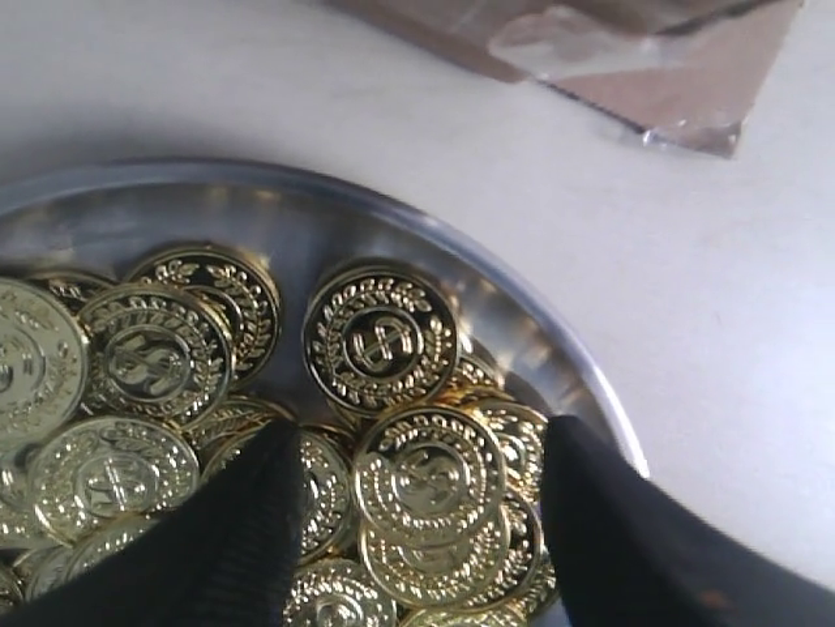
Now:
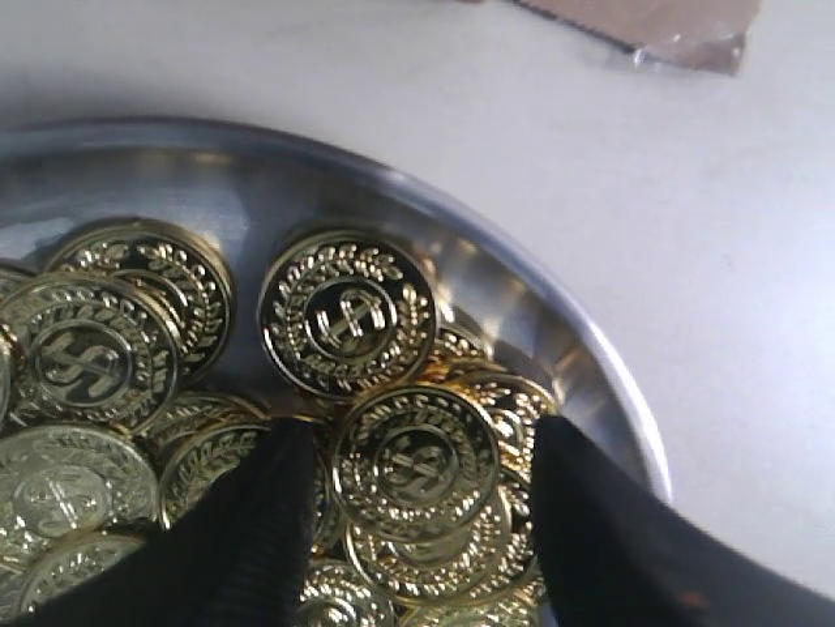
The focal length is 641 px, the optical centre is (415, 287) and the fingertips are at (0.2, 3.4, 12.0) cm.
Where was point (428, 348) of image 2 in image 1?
[448, 374]
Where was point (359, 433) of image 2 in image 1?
[381, 445]
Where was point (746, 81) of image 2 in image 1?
[740, 164]
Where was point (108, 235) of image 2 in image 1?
[183, 255]
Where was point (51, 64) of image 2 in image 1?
[151, 108]
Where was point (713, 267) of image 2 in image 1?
[703, 322]
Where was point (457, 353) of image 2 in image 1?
[473, 381]
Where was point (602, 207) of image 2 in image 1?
[607, 262]
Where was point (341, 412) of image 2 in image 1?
[366, 425]
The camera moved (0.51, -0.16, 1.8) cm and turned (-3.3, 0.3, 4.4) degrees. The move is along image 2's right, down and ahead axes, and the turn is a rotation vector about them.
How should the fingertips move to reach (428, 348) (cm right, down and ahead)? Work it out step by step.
In image 1: (448, 374)
Lens distortion: small
Without the rotation = (448, 374) rotated by (3.3, -0.3, -4.4) degrees = (450, 334)
Disparity in x = 450 - 428 = 22 px
Pixels from centre = 450 - 415 = 35 px
Depth = (focal length · move right - pixels from centre · move ahead) / disparity = (641 · 0.51 - 35 · 1.8) / 22 = (326.91 - 63) / 22 = 263.91 / 22 = 12.0 cm
Right of the camera = (x - centre x) · depth / focal length = (428 - 415) · 12.0 / 641 = 0.2 cm
Down from the camera = (y - centre y) · depth / focal length = (348 - 287) · 12.0 / 641 = 1.1 cm
From the fingertips = (right, down, depth) - fingertips = (0.2, 1.1, 12.0) - (0.2, 3.4, 12.0) = (0.0, -2.3, 0.0) cm
Between the fingers? no
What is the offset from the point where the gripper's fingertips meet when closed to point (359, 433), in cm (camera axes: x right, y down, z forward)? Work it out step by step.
In image 1: (381, 445)
Lens distortion: small
Without the rotation = (381, 445) rotated by (3.3, -0.3, -4.4) degrees = (389, 409)
Disparity in x = 389 - 359 = 30 px
Pixels from centre = 389 - 415 = -26 px
Depth = (focal length · move right - pixels from centre · move ahead) / disparity = (641 · 0.51 - (-26) · 1.8) / 30 = (326.91 - (-46.8)) / 30 = 373.71 / 30 = 12.5 cm
Right of the camera = (x - centre x) · depth / focal length = (359 - 415) · 12.5 / 641 = -1.1 cm
Down from the camera = (y - centre y) · depth / focal length = (433 - 287) · 12.5 / 641 = 2.8 cm
From the fingertips = (right, down, depth) - fingertips = (-1.1, 2.8, 12.5) - (0.2, 3.4, 12.0) = (-1.3, -0.6, 0.5) cm
Between the fingers? maybe
